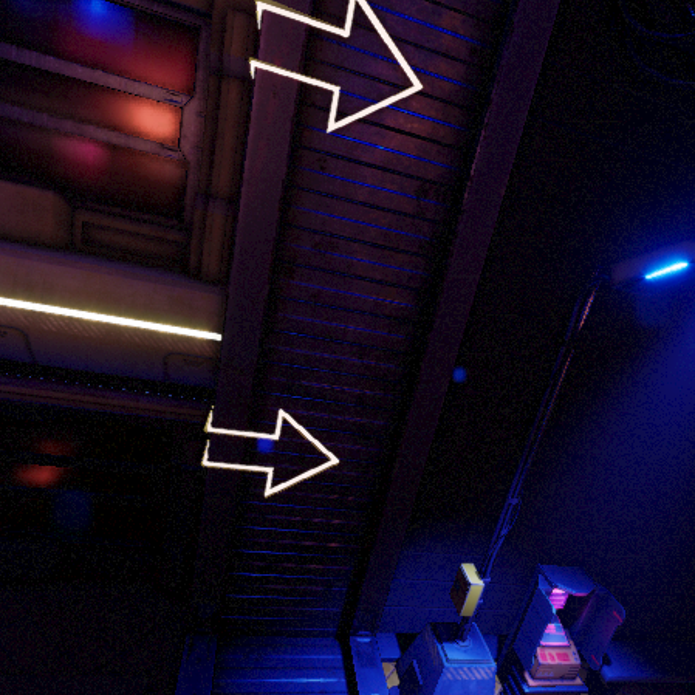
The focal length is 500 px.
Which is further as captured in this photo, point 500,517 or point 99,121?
point 99,121

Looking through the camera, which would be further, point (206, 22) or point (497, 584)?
point (497, 584)

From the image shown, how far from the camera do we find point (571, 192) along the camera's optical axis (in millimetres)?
5607

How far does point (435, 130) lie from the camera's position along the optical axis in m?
5.08

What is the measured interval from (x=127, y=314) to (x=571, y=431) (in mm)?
5627

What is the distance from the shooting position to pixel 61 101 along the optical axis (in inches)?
231

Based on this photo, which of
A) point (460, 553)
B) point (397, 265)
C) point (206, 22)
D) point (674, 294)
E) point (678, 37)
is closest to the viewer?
point (678, 37)

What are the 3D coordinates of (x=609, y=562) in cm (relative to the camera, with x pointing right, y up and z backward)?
(414, -341, -727)

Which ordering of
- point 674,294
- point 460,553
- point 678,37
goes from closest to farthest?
point 678,37 → point 674,294 → point 460,553

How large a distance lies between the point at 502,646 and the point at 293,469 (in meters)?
4.62

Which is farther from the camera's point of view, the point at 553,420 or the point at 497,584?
the point at 497,584

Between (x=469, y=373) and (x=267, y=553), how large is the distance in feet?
11.2

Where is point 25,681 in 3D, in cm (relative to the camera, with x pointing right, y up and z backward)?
(-314, -328, -468)

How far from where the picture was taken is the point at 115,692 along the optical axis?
4.71 m

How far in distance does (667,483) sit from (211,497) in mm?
6525

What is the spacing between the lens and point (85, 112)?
5910mm

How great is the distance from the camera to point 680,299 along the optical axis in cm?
616

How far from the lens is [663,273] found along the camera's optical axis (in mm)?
4060

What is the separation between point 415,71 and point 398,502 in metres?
4.58

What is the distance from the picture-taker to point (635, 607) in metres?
7.65

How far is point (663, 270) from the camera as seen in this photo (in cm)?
375

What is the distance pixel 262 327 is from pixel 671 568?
7.66 metres

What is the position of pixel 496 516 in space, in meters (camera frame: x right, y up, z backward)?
(2.12, -2.41, -6.70)
